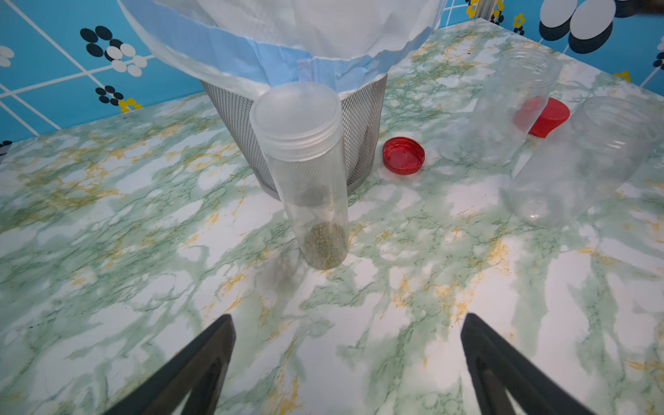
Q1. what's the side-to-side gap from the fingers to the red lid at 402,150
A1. The left-right offset of the red lid at 402,150 with respect to the end effector is 9.5 centimeters right.

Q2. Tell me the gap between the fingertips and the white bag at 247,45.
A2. The white bag lies roughly 15.9 centimeters from the fingertips.

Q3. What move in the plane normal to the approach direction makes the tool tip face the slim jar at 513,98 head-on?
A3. Lining up the fingers on the slim jar at 513,98 means moving them 20.7 centimeters right and 5.8 centimeters up.

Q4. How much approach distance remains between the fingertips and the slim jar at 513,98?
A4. Depth-wise, along the approach, the slim jar at 513,98 lies in front of the fingers by 23.9 centimeters.

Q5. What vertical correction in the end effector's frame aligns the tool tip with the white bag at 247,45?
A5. The gripper's vertical error to the white bag at 247,45, expressed in its own frame, is 10.1 centimeters up.

